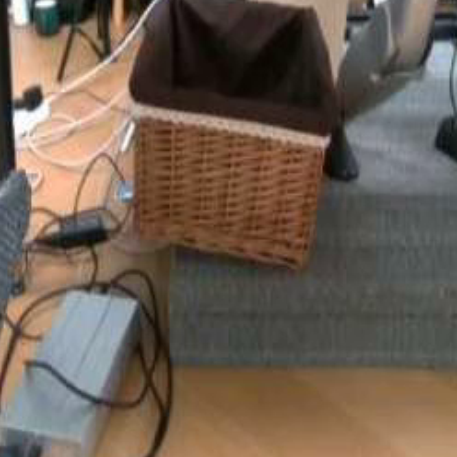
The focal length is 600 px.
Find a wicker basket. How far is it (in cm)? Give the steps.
Location: (222, 185)
Edges: (135, 172), (315, 201)
Apparent size = √((315 − 135)² + (201 − 172)²) = 182 px
Real size ≈ 28.6 cm
Distance = focal length × real size / apparent size = 600 × 28.6 / 182 = 94.3 cm
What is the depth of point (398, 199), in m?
1.139
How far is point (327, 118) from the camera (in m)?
0.894
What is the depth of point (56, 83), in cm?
189.4
